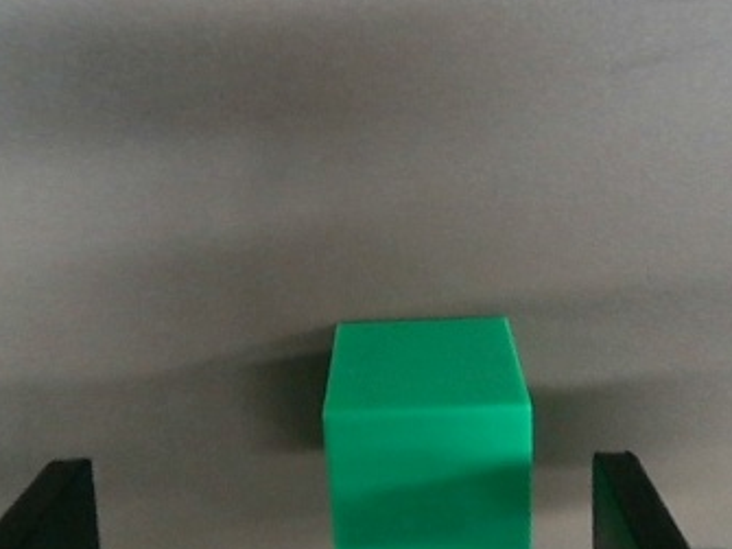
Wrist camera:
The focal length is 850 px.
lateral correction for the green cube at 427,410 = right
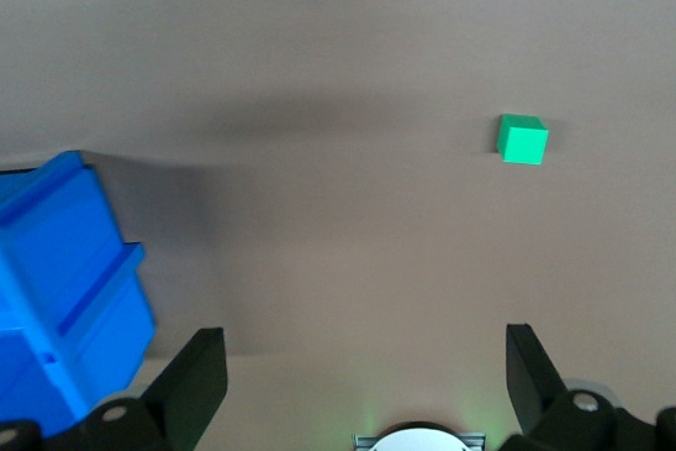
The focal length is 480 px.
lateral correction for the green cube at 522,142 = right
